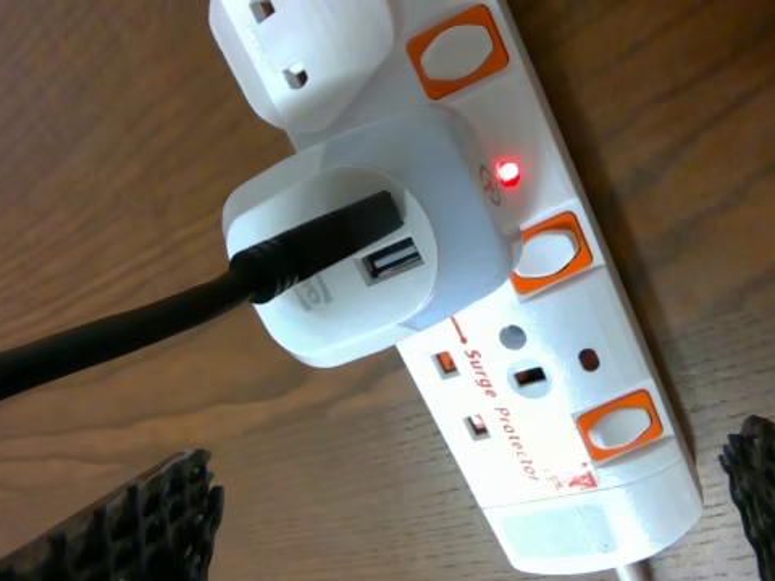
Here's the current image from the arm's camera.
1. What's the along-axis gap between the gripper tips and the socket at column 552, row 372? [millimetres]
About 51 millimetres.
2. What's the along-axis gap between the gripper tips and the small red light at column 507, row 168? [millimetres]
About 61 millimetres.
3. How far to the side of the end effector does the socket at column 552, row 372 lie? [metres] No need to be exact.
Maybe 0.03 metres right.
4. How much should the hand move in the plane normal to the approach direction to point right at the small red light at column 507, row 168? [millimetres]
The gripper should go 14 millimetres right and 44 millimetres up.
